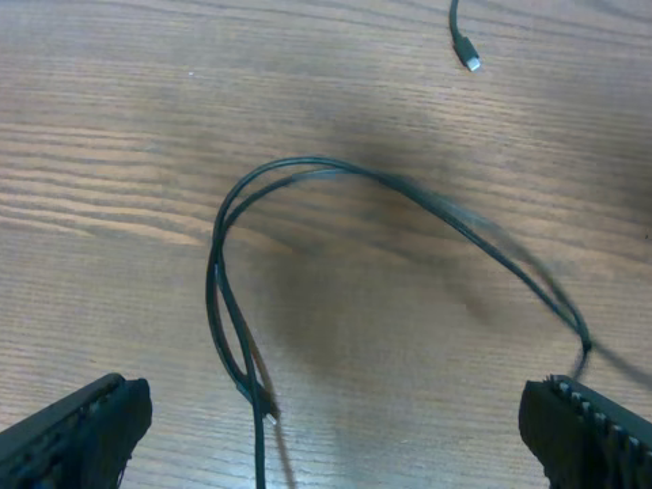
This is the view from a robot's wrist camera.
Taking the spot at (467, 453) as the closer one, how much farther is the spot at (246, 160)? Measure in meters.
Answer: about 0.066 metres
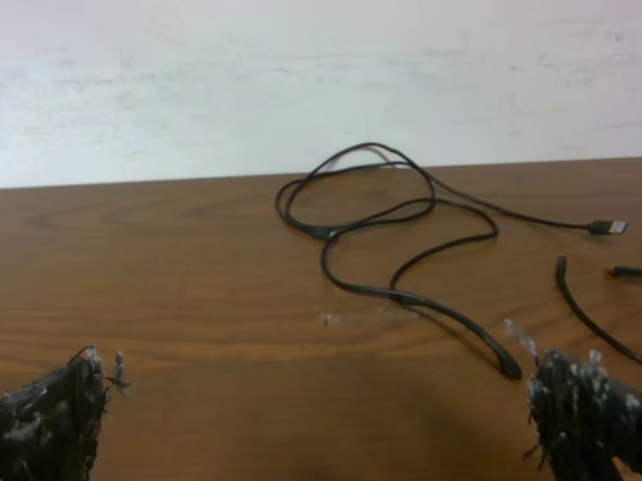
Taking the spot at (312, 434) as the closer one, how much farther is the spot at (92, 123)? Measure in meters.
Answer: about 0.298 metres
